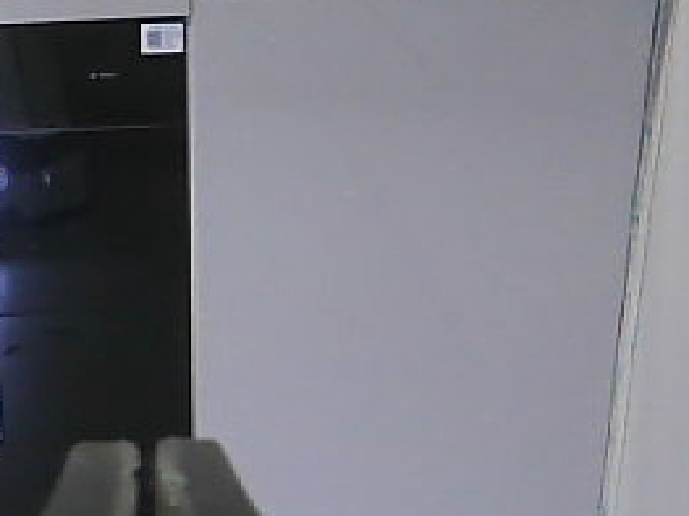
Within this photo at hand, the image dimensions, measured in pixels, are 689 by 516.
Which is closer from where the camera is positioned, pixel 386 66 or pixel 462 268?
pixel 386 66

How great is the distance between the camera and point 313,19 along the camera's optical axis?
1271 mm

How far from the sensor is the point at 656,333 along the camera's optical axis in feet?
4.602

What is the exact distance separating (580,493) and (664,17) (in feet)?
1.831

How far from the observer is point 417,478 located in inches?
59.77

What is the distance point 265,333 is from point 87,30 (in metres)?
0.383

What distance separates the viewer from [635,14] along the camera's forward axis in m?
1.330

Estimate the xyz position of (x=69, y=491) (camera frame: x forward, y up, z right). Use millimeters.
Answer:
(103, -19, -22)

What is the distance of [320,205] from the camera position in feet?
4.446

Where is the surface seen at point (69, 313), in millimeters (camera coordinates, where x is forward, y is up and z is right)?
(1359, -60, -290)

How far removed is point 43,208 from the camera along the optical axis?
1.306 m

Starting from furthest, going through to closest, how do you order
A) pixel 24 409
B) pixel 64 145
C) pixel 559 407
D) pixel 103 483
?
pixel 559 407, pixel 24 409, pixel 64 145, pixel 103 483

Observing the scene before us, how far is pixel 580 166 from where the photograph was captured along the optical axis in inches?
54.68

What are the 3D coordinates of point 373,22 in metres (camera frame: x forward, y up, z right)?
(1.283, 0.230, 0.028)

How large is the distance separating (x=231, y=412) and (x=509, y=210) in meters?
0.369

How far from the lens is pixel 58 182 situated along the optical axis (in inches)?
51.08

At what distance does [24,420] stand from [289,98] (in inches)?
18.11

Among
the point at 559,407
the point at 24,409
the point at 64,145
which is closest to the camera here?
the point at 64,145

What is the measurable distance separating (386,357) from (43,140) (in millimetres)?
445

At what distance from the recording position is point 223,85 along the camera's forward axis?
1282mm

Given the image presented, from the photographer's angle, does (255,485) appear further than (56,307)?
Yes

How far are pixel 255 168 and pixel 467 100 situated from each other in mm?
222

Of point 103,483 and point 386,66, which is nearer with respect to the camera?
point 103,483
